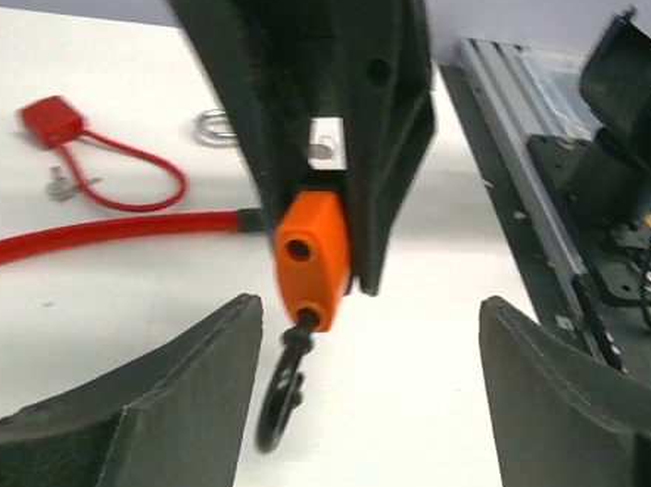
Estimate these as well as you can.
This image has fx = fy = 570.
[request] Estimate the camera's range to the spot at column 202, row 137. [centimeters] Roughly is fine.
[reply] 46 cm
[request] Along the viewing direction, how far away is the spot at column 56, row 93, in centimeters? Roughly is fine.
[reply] 48 cm
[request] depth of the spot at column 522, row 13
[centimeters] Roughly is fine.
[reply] 65 cm
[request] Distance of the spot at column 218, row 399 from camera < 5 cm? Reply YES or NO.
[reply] NO
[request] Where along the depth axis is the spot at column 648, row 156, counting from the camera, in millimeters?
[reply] 358 mm
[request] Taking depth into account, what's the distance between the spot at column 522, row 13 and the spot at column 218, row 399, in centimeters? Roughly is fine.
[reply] 67 cm
